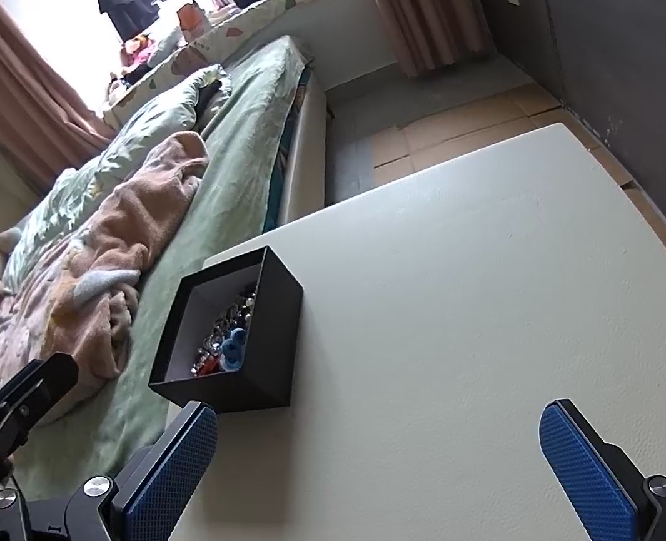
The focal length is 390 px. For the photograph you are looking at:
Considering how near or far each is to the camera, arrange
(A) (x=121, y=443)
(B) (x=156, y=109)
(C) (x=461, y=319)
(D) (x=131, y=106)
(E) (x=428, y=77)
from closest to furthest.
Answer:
(C) (x=461, y=319) → (A) (x=121, y=443) → (B) (x=156, y=109) → (E) (x=428, y=77) → (D) (x=131, y=106)

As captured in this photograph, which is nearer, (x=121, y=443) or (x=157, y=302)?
(x=121, y=443)

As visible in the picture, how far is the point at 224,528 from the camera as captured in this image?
224 millimetres

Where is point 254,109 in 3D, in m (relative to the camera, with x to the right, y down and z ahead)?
(-0.193, -0.381, 0.846)

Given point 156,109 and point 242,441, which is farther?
point 156,109

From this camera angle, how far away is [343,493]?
207 mm

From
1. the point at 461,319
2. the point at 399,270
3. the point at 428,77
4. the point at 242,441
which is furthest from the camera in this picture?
the point at 428,77

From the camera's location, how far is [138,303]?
488 millimetres

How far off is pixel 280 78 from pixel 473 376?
108.0 cm

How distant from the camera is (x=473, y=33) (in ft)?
4.406

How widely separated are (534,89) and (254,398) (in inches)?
54.19

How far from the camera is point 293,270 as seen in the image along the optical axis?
1.202ft

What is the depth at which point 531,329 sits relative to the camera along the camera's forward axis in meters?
0.216

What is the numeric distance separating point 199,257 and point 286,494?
1.124 ft

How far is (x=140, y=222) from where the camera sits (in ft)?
1.826

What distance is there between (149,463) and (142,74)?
2.461m

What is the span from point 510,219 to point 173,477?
0.929 feet

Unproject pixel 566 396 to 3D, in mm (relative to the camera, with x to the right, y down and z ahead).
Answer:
(130, 70, 179)

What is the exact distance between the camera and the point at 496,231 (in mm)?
279

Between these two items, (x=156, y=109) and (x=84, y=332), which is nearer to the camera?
(x=84, y=332)

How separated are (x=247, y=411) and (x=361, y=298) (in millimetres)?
128

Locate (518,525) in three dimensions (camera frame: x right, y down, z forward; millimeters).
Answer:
(92, 130, 149)

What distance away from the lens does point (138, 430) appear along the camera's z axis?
0.332 m
